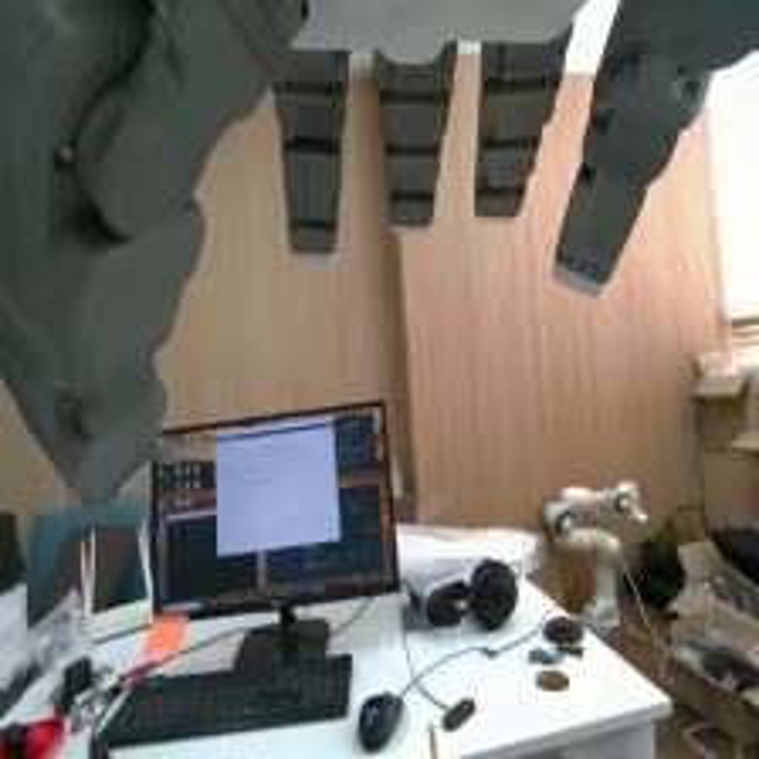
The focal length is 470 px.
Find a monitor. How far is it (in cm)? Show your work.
Pixel: (276, 513)
Endpoints: (155, 520), (392, 503)
Apparent size = √((392 - 155)² + (520 - 503)²) = 238 px
Physical size ≈ 52.3 cm
Depth = focal length × physical size / apparent size = 470 × 52.3 / 238 = 103.3 cm
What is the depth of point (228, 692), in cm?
85.6
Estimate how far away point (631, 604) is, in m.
2.693
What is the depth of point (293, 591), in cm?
99.6
